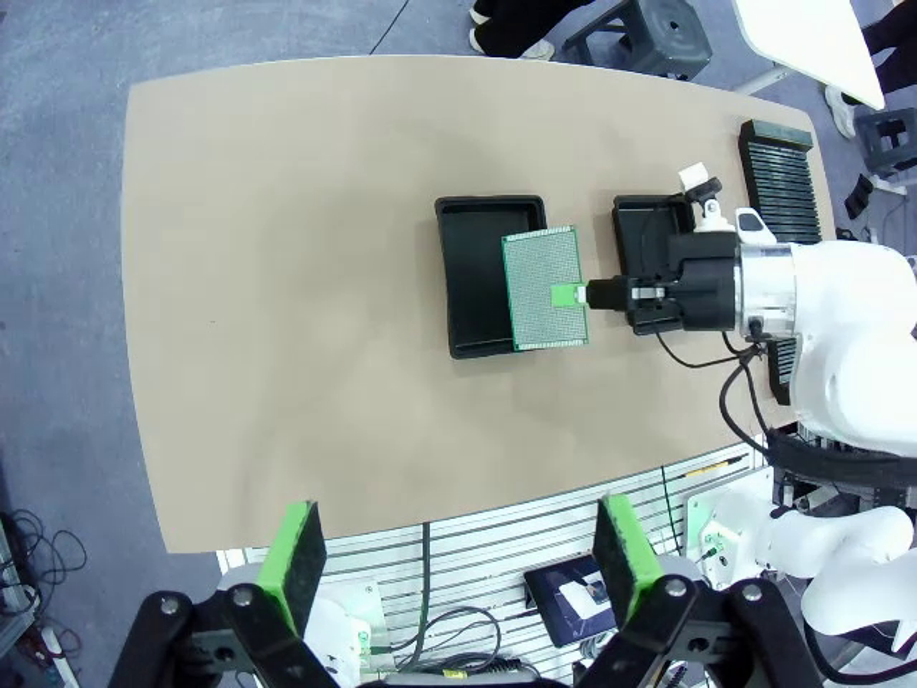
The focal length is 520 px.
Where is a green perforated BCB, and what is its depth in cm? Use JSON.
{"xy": [543, 287], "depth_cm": 51.3}
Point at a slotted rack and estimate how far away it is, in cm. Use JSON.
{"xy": [781, 171], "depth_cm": 74.4}
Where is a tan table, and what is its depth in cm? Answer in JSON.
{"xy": [288, 287], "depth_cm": 57.2}
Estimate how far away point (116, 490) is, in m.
1.274
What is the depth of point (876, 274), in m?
0.320
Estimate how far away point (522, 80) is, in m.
0.640
